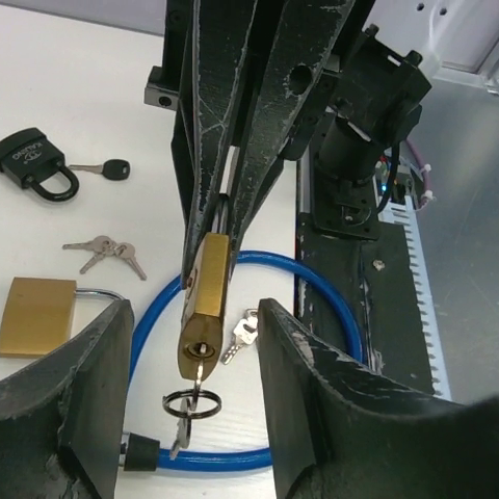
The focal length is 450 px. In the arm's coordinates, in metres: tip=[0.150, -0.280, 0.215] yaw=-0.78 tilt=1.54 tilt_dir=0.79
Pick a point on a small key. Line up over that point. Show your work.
Small key: pixel (112, 168)
Going straight down, the gripper lands at: (195, 307)
Offset right in the picture ≈ -0.070 m
Offset up in the picture ≈ 0.274 m
Picture right, in the arm's axes = (cos(yaw), sin(yaw)) = (cos(-0.78), sin(-0.78)) = (0.711, -0.703)
Picture up, in the arm's axes = (-sin(yaw), cos(yaw)) = (0.703, 0.711)
Move = offset right × picture right + offset up × picture up = -0.070 × (0.711, -0.703) + 0.274 × (0.703, 0.711) = (0.143, 0.244) m
New position = tip + move = (0.150, -0.280) + (0.143, 0.244) = (0.293, -0.036) m
Length of the move = √(0.143² + 0.244²) = 0.283 m
Lined up before moving (within 0.02 m)? 0.283 ≥ 0.02, so no
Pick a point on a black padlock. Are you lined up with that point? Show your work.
Black padlock: pixel (27, 158)
Going straight down, the gripper lands at: (195, 307)
Offset right in the picture ≈ -0.147 m
Offset up in the picture ≈ 0.255 m
Picture right, in the arm's axes = (cos(yaw), sin(yaw)) = (cos(-0.78), sin(-0.78)) = (0.711, -0.703)
Picture up, in the arm's axes = (-sin(yaw), cos(yaw)) = (0.703, 0.711)
Move = offset right × picture right + offset up × picture up = -0.147 × (0.711, -0.703) + 0.255 × (0.703, 0.711) = (0.075, 0.285) m
New position = tip + move = (0.150, -0.280) + (0.075, 0.285) = (0.225, 0.005) m
Length of the move = √(0.075² + 0.285²) = 0.295 m
Lined up (within 0.02 m)? 0.295 ≥ 0.02, so no
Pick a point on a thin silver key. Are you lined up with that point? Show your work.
Thin silver key: pixel (244, 333)
Going straight down, the gripper lands at: (195, 307)
Offset right in the picture ≈ 0.059 m
Offset up in the picture ≈ 0.097 m (measured parallel to the ground, though from here the point appears below the landing spot)
Picture right, in the arm's axes = (cos(yaw), sin(yaw)) = (cos(-0.78), sin(-0.78)) = (0.711, -0.703)
Picture up, in the arm's axes = (-sin(yaw), cos(yaw)) = (0.703, 0.711)
Move = offset right × picture right + offset up × picture up = 0.059 × (0.711, -0.703) + 0.097 × (0.703, 0.711) = (0.110, 0.027) m
New position = tip + move = (0.150, -0.280) + (0.110, 0.027) = (0.260, -0.253) m
Length of the move = √(0.110² + 0.027²) = 0.113 m
Lined up (within 0.02 m)? 0.113 ≥ 0.02, so no
